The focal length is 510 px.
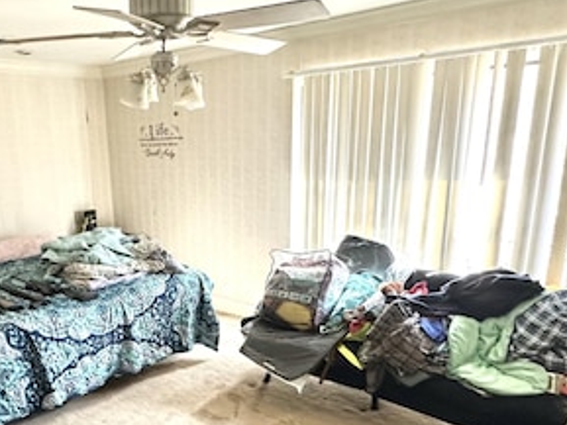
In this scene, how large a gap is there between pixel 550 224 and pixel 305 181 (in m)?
1.50

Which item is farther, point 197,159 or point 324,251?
point 197,159

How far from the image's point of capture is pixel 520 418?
2.35 meters

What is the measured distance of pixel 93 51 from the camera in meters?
3.94

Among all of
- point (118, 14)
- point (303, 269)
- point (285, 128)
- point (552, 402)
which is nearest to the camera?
point (118, 14)

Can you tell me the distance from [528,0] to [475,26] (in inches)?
9.6

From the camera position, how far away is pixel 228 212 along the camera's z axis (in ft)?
13.9

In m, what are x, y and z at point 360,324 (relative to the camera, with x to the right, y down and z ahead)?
(0.37, 0.60, 2.78)

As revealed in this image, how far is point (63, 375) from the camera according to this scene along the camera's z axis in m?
2.52

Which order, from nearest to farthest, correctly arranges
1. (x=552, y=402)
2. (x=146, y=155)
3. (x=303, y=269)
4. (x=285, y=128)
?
1. (x=552, y=402)
2. (x=303, y=269)
3. (x=285, y=128)
4. (x=146, y=155)

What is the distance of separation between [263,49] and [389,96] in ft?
3.76

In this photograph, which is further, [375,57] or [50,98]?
[50,98]

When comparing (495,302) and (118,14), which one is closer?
(118,14)

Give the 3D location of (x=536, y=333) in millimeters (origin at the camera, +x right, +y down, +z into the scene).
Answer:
(1102, 580, 2602)

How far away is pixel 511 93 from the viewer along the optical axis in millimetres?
3121

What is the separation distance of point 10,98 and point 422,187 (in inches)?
131

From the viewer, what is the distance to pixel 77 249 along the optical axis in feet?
11.0

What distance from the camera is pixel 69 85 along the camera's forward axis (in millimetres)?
4560

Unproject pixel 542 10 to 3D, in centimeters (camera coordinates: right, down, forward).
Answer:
(121, -97, 304)

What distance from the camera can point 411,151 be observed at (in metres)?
3.44

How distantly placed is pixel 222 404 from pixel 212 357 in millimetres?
668

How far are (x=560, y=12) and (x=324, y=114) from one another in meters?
1.31

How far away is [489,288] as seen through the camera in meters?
2.76
